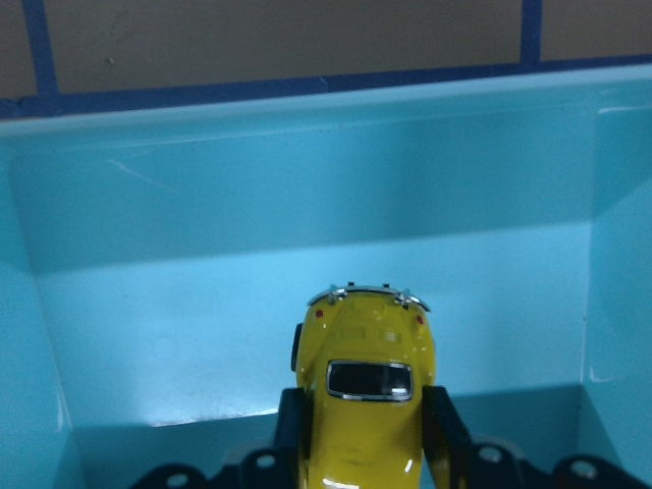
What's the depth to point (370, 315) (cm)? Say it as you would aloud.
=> Sixteen centimetres.
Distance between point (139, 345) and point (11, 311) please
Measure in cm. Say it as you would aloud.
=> Six centimetres.
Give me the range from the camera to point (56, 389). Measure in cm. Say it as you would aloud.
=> Twenty-six centimetres.
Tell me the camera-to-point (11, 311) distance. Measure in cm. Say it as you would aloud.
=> Twenty-three centimetres.
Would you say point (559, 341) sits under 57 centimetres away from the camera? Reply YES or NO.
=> YES.
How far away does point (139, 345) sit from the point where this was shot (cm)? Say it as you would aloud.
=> Twenty-six centimetres.
